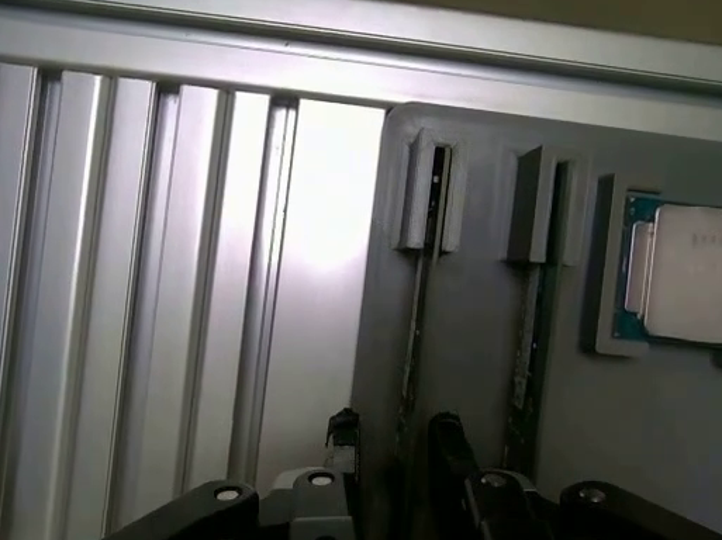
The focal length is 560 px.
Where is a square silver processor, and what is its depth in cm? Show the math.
Location: (704, 276)
Opposite edges: (697, 340), (711, 209)
Span in pixels = √((711 − 697)² + (340 − 209)²) = 132 px
Physical span ≈ 4.1 cm
Distance from the camera = focal length × physical span ÷ span in pixels = 560 × 4.1 ÷ 132 = 17.4 cm
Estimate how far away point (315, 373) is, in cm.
18.6
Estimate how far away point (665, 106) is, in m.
0.19
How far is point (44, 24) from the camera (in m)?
0.19
